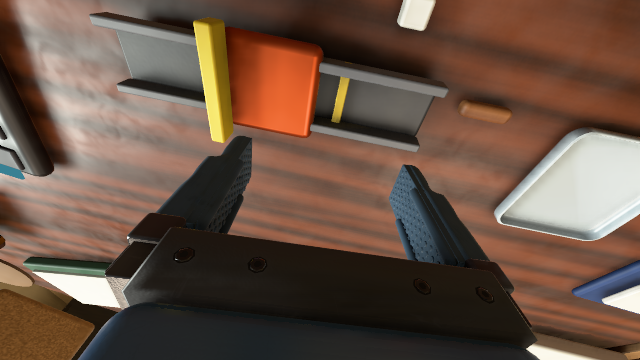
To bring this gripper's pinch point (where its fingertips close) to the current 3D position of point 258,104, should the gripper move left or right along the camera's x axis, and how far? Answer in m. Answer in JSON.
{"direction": "left", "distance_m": 0.056}

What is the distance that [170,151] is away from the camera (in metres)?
0.298

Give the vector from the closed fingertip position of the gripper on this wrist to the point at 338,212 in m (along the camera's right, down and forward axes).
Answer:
(0.023, 0.052, 0.179)

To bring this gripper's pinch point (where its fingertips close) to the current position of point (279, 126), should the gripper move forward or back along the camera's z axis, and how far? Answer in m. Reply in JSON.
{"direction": "forward", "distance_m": 0.062}

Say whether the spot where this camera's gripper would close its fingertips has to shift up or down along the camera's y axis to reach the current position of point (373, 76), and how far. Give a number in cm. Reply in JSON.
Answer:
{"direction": "up", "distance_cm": 7.3}

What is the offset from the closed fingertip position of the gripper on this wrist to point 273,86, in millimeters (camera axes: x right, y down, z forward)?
(-41, -70, 40)

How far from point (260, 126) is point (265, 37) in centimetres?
7.2

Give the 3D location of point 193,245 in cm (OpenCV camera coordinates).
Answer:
(-3.2, 1.7, 6.1)

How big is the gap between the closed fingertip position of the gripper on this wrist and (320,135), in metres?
0.113

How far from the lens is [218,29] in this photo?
0.161m

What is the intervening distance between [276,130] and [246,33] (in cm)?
7.8

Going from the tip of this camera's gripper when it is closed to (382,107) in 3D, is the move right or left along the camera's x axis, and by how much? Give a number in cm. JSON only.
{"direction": "right", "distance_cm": 5.3}

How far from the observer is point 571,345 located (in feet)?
1.509

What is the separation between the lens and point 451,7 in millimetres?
177

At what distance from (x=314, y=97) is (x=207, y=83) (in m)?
0.082

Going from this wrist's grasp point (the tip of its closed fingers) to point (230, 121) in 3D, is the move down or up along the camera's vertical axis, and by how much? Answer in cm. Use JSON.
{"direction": "up", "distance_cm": 4.6}

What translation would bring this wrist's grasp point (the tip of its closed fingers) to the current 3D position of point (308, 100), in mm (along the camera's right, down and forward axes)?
(-13, -60, 44)

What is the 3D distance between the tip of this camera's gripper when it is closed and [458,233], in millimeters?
82

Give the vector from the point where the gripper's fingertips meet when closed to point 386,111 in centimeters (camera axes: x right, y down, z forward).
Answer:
(5.7, -5.6, 6.3)

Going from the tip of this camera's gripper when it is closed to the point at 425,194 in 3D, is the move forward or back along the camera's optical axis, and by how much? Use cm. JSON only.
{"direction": "back", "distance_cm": 3.1}
